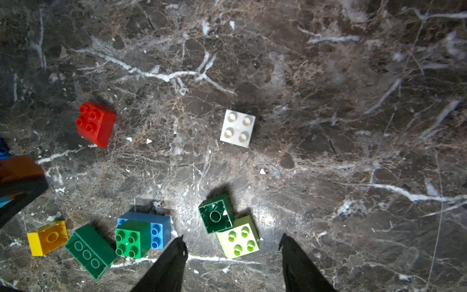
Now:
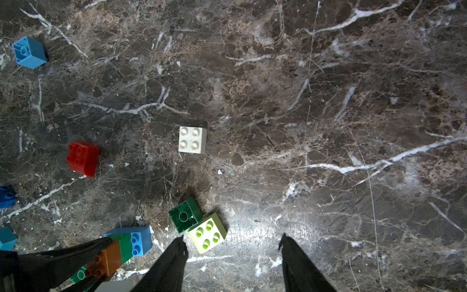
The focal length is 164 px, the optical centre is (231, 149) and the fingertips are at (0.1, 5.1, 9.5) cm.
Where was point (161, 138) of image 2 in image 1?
[196, 117]
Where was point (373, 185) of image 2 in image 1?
[444, 220]
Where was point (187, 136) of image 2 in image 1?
[235, 123]
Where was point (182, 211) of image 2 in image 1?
[215, 210]
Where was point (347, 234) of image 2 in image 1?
[398, 266]
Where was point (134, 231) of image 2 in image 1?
[154, 221]
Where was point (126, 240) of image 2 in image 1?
[145, 231]
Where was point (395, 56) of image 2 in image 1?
out of view
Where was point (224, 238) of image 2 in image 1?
[259, 246]
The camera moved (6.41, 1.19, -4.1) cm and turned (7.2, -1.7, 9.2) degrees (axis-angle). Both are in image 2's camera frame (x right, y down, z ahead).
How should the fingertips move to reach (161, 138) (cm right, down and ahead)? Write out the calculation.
In image 1: (196, 117)
Lens distortion: small
With the camera's turn undone = (196, 117) rotated by (-7.2, 1.7, -9.2) degrees = (199, 143)
Parallax in x = 199 - 161 = 38 px
Pixels from centre = 199 - 231 = -32 px
Depth = (focal length * move right - pixels from centre * move ahead) / parallax = (164 * 6.41 - (-32) * (-4.1)) / 38 = (1051.24 - 131.2) / 38 = 920.04 / 38 = 24.2 cm
Right of the camera = (x - centre x) * depth / focal length = (161 - 231) * 24.2 / 164 = -10.3 cm
Down from the camera = (y - centre y) * depth / focal length = (138 - 149) * 24.2 / 164 = -1.6 cm
From the fingertips = (right, down, depth) - fingertips = (-10.3, -1.6, 24.2) - (0.1, 5.1, 9.5) = (-10.4, -6.7, 14.7) cm
Would the fingertips close on that exact spot? no
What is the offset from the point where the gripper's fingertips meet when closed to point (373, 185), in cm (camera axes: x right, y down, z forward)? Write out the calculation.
In image 1: (444, 220)
Lens distortion: small
With the camera's turn undone = (444, 220) rotated by (-7.2, 1.7, -9.2) degrees = (481, 210)
Parallax in x = 481 - 373 = 108 px
Pixels from centre = 481 - 231 = 250 px
Depth = (focal length * move right - pixels from centre * move ahead) / parallax = (164 * 6.41 - 250 * (-4.1)) / 108 = (1051.24 - (-1025)) / 108 = 2076.24 / 108 = 19.2 cm
Right of the camera ~ 16.7 cm
Down from the camera ~ 3.8 cm
From the fingertips = (right, down, depth) - fingertips = (16.7, 3.8, 19.2) - (0.1, 5.1, 9.5) = (16.6, -1.3, 9.7) cm
Would the fingertips close on that exact spot? no
